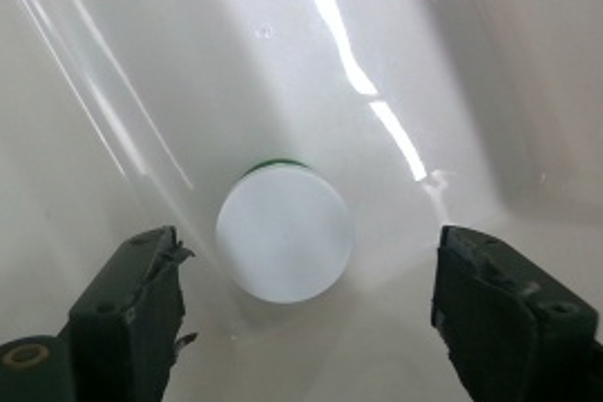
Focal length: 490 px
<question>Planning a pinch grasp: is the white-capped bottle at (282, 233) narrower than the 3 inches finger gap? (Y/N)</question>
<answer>Y</answer>
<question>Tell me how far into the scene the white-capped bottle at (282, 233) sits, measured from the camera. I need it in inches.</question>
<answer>Its depth is about 5.4 inches.</answer>
